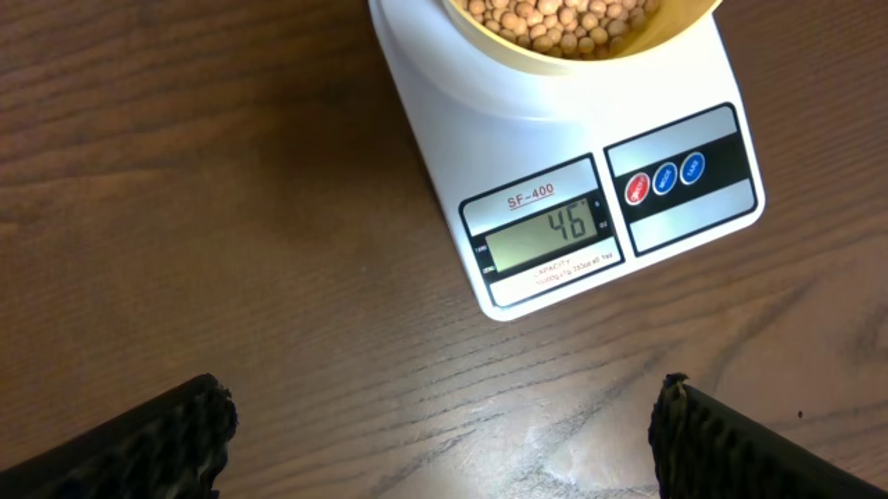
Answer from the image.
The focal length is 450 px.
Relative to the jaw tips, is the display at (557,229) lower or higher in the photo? higher
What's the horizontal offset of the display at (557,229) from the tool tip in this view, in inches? right: 2.0
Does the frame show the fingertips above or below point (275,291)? below
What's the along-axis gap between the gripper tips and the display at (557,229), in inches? 4.9
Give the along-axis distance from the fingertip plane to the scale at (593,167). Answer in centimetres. 13.5
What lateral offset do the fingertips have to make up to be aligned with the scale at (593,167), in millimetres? right: 68
